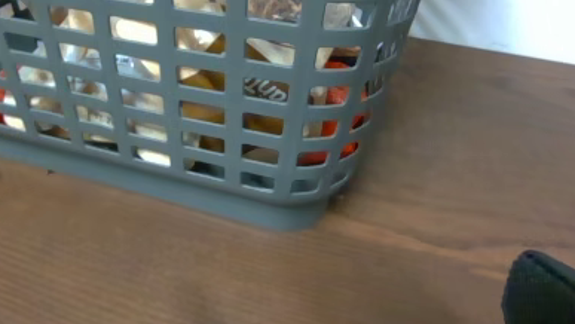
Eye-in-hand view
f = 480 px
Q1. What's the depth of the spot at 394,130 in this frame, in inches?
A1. About 17.3 inches from the camera.

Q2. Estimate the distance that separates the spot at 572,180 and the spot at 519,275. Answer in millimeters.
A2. About 365 millimeters.

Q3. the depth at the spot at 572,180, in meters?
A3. It's roughly 0.412 meters from the lens.

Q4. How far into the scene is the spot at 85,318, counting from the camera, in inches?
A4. About 10.4 inches from the camera.

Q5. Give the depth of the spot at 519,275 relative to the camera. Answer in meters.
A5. It's 0.095 meters away.

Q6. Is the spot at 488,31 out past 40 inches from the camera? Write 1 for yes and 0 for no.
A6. 0

